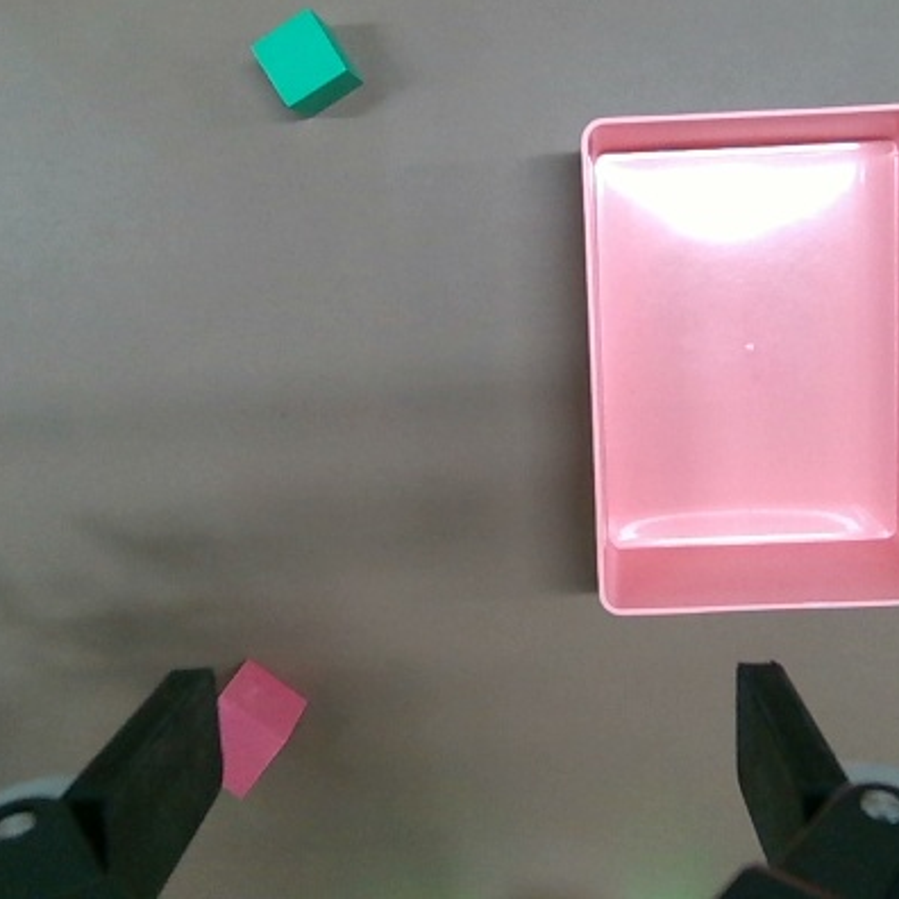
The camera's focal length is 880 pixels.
The pink bin located at (782, 257) sits, compared with the green cube located at (300, 57), to the right in the photo.
The answer for where the pink bin located at (782, 257) is vertically in the image relative to the green cube located at (300, 57) is down.
